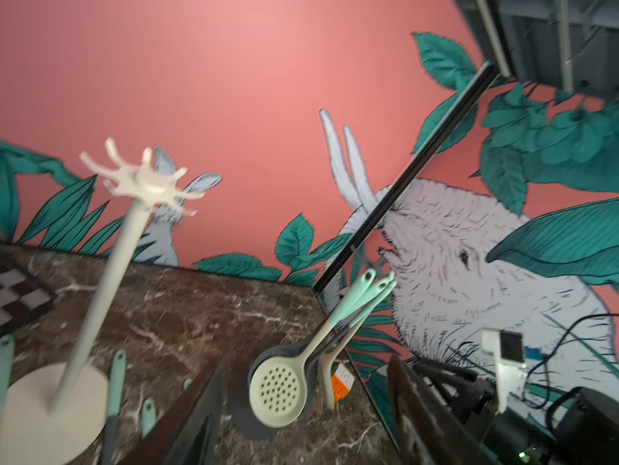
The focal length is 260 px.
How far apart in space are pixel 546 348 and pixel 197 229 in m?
0.908

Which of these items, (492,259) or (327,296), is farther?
(327,296)

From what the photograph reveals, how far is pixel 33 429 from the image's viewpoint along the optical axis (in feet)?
1.171

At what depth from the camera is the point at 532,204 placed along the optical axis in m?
0.690

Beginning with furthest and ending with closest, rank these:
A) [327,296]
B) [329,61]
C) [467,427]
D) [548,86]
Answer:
[327,296], [548,86], [329,61], [467,427]

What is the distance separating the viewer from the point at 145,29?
43.9 centimetres

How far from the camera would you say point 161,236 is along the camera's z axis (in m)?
0.684

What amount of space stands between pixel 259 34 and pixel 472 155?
0.703 m

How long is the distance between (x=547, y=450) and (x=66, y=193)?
34.10 inches

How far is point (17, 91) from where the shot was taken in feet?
1.345

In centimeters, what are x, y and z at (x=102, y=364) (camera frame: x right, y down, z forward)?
(-37.1, 21.9, 46.1)

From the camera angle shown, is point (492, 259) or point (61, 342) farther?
point (492, 259)

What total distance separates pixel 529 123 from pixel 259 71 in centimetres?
74.5

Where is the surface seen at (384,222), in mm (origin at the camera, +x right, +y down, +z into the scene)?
(286, -38, 1008)

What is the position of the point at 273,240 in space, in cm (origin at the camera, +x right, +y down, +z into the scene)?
(-12.5, 2.4, 88.6)

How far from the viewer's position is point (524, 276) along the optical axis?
2.214 ft

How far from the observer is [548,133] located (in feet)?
2.285

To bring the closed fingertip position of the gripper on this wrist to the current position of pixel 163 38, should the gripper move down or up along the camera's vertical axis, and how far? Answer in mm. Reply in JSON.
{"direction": "up", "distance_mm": 378}

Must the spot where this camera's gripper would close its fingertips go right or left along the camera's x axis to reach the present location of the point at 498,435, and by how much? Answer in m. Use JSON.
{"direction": "right", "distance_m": 0.231}

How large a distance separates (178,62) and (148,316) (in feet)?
1.649

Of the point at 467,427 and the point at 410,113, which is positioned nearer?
the point at 467,427

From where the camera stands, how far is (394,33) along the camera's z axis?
2.151 ft

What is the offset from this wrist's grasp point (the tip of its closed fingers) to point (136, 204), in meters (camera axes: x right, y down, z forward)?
(-0.159, -0.072, 0.141)

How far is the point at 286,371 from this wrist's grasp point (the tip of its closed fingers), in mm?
441

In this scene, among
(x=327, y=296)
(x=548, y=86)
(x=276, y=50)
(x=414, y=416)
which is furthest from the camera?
(x=327, y=296)

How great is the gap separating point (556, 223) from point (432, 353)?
453 millimetres

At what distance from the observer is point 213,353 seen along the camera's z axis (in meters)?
0.607
